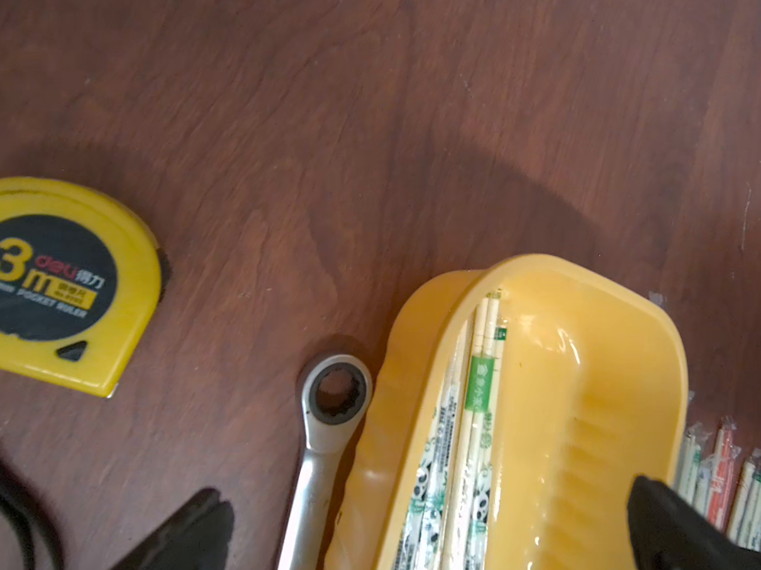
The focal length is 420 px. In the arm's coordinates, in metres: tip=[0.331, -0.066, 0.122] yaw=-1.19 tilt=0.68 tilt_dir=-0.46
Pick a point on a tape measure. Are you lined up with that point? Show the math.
Tape measure: pixel (31, 276)
Going straight down, the gripper lands at: (316, 371)
Gap right in the picture: about -0.086 m
Gap up in the picture: about 0.043 m
Picture right, in the arm's axes = (cos(yaw), sin(yaw)) = (cos(-1.19), sin(-1.19)) = (0.372, -0.928)
Picture up, in the arm's axes = (-sin(yaw), cos(yaw)) = (0.928, 0.372)
Move = gap right * picture right + gap up * picture up = -0.086 * (0.372, -0.928) + 0.043 * (0.928, 0.372) = (0.008, 0.096) m
Target = tip + move = (0.331, -0.066) + (0.008, 0.096) = (0.339, 0.030) m
Length of the move = sqrt(0.008^2 + 0.096^2) = 0.096 m
Lined up (within 0.02 m)? 0.096 >= 0.02, so no
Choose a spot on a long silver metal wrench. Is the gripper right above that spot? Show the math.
Long silver metal wrench: pixel (337, 391)
Going straight down, the gripper lands at: (316, 371)
Gap right in the picture: about 0.011 m
Gap up in the picture: about -0.013 m
Picture right, in the arm's axes = (cos(yaw), sin(yaw)) = (cos(-1.19), sin(-1.19)) = (0.372, -0.928)
Picture up, in the arm's axes = (-sin(yaw), cos(yaw)) = (0.928, 0.372)
Move = gap right * picture right + gap up * picture up = 0.011 * (0.372, -0.928) + (-0.013) * (0.928, 0.372) = (-0.008, -0.015) m
Target = tip + move = (0.331, -0.066) + (-0.008, -0.015) = (0.323, -0.081) m
Length of the move = sqrt((-0.008)^2 + (-0.015)^2) = 0.017 m
Lined up (within 0.02 m)? 0.017 < 0.02, so yes
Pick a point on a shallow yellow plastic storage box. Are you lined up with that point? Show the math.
Shallow yellow plastic storage box: pixel (592, 389)
Going straight down, the gripper lands at: (316, 371)
Gap right in the picture: about 0.167 m
Gap up in the picture: about -0.036 m
Picture right, in the arm's axes = (cos(yaw), sin(yaw)) = (cos(-1.19), sin(-1.19)) = (0.372, -0.928)
Picture up, in the arm's axes = (-sin(yaw), cos(yaw)) = (0.928, 0.372)
Move = gap right * picture right + gap up * picture up = 0.167 * (0.372, -0.928) + (-0.036) * (0.928, 0.372) = (0.029, -0.168) m
Target = tip + move = (0.331, -0.066) + (0.029, -0.168) = (0.360, -0.234) m
Length of the move = sqrt(0.029^2 + (-0.168)^2) = 0.170 m
Lined up (within 0.02 m)? 0.170 >= 0.02, so no
